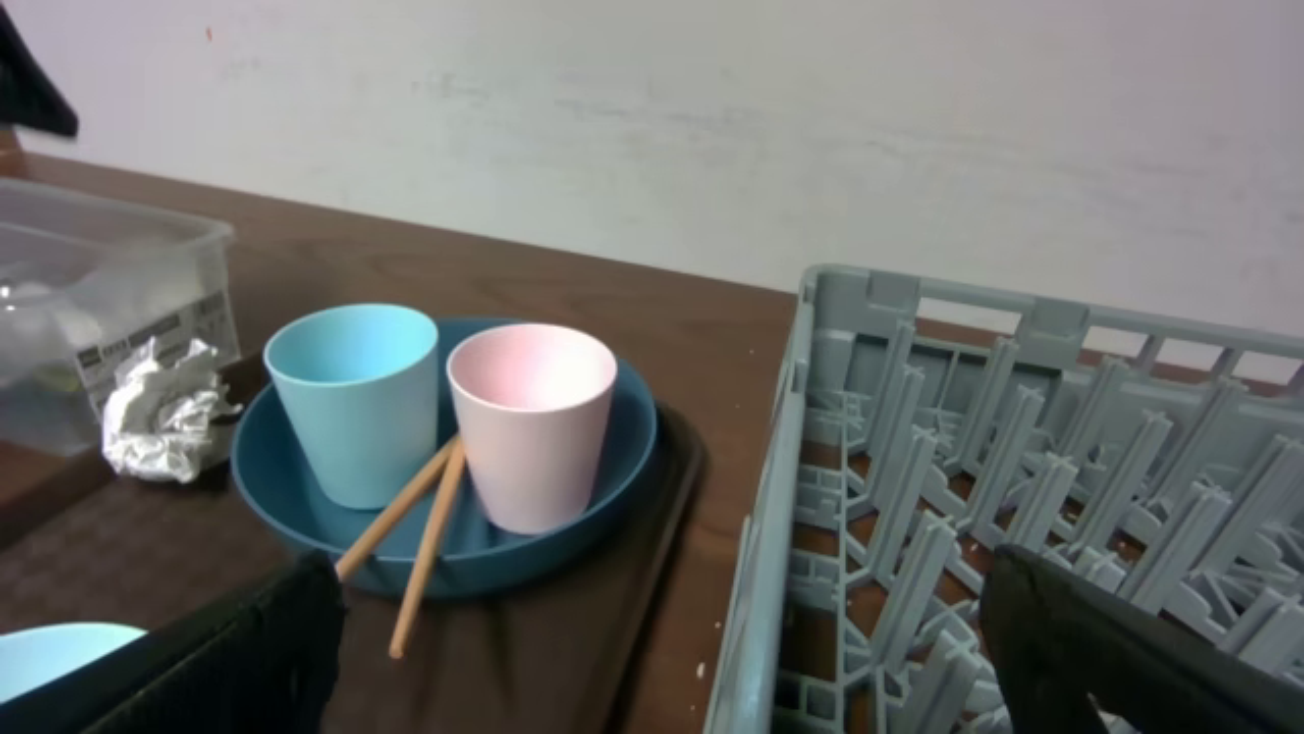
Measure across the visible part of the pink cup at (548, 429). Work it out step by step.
Physical span ≈ 6.2 cm
Opposite edges: (459, 429), (604, 429)
Apparent span = 604 - 459 = 145 px
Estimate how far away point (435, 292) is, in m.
0.56
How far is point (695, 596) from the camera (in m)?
0.30
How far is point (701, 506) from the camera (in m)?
0.35
